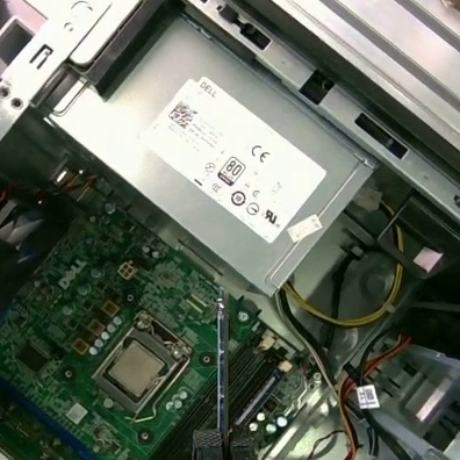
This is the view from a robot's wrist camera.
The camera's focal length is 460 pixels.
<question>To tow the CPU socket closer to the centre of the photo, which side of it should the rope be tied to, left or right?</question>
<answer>right</answer>
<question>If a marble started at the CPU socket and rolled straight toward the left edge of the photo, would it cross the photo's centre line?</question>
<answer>no</answer>
